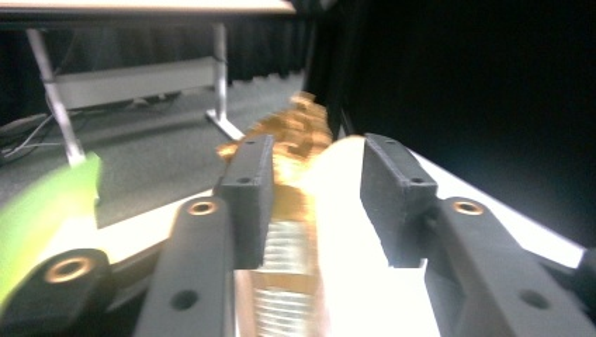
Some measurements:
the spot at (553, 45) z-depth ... 767 millimeters
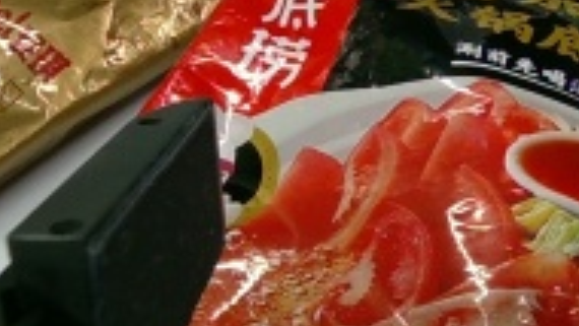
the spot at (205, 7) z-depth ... 216 millimeters
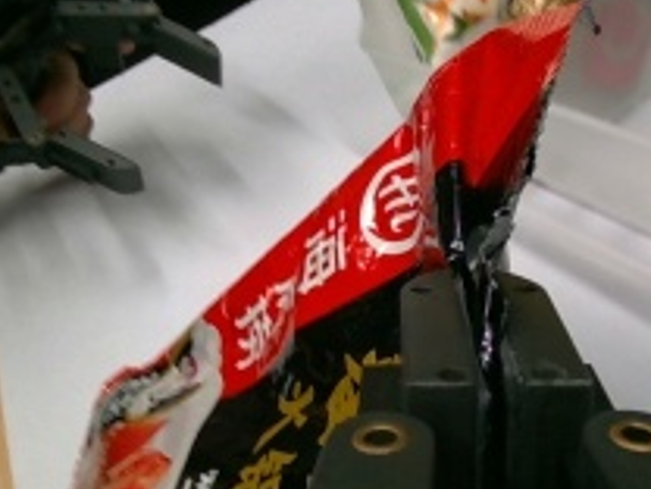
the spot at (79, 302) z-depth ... 358 millimeters
